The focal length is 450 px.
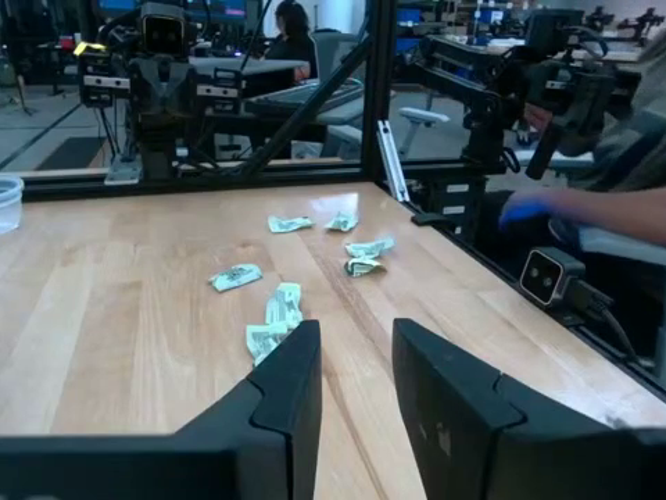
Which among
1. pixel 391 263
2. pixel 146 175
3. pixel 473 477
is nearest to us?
pixel 473 477

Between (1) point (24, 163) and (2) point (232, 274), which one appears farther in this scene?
(1) point (24, 163)

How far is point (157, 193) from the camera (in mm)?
700

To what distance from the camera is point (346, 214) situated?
65.6 centimetres

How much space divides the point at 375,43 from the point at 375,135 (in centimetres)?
14.2

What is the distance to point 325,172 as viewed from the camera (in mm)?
784

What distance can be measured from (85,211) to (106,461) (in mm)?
675

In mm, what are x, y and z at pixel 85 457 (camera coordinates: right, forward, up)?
(-20, 34, -16)

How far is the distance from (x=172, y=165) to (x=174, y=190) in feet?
0.135

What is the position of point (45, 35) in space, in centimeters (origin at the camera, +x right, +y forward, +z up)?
(-285.2, 429.6, 212.4)

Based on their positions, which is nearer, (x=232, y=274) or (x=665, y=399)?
(x=665, y=399)

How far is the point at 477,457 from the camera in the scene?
0.064 m

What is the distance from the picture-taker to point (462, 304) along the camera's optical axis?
446mm

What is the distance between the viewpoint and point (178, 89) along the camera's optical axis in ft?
1.615

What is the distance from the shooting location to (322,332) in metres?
0.392

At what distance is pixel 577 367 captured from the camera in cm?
36.6

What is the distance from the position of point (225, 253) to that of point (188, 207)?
0.551 feet

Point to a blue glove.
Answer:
(533, 213)
